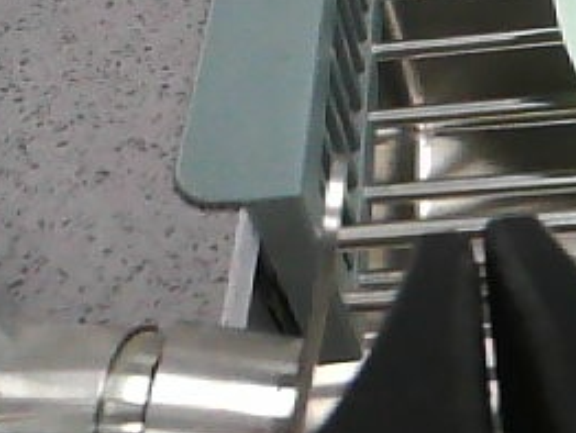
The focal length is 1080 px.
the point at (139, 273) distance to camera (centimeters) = 29
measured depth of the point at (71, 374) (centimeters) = 20
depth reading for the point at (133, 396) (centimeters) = 19
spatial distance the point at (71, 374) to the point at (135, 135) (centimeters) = 14
